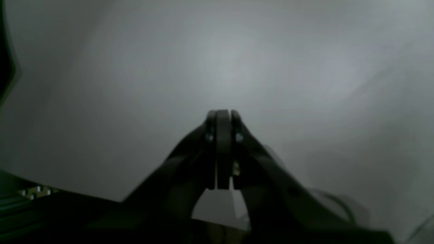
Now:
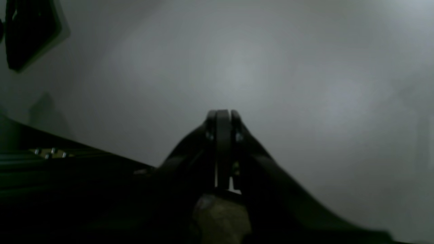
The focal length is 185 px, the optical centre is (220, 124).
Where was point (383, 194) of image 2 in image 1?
[356, 207]
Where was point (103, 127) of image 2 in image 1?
[68, 166]
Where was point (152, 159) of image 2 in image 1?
[119, 193]
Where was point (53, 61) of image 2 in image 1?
[16, 103]
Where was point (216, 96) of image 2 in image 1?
[170, 118]
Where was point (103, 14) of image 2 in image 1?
[53, 48]
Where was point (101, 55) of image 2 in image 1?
[56, 91]
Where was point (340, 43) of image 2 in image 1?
[289, 41]
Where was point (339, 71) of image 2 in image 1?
[292, 73]
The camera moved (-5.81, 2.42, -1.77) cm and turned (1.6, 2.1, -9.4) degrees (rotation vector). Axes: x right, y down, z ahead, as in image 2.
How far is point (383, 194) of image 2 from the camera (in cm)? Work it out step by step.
In image 1: (356, 207)
Lens distortion: small
Corrected for the turn = (356, 207) rotated by (-1.6, -2.1, 9.4) degrees = (332, 232)
Parallax in x = 332 − 383 = -51 px
Pixels from centre = 332 − 220 = 112 px
Depth = (focal length × move right − pixels from centre × move ahead) / parallax = (185 × (-5.81) − 112 × (-1.77)) / (-51) = (-1074.85 − (-198.24)) / (-51) = -876.61 / (-51) = 17.2 cm
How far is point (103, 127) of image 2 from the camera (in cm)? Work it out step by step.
In image 1: (68, 166)
Lens distortion: small
Corrected for the turn = (68, 166) rotated by (-1.6, -2.1, 9.4) degrees = (50, 146)
Parallax in x = 50 − 103 = -53 px
Pixels from centre = 50 − 220 = -170 px
Depth = (focal length × move right − pixels from centre × move ahead) / parallax = (185 × (-5.81) − (-170) × (-1.77)) / (-53) = (-1074.85 − 300.9) / (-53) = -1375.75 / (-53) = 26.0 cm
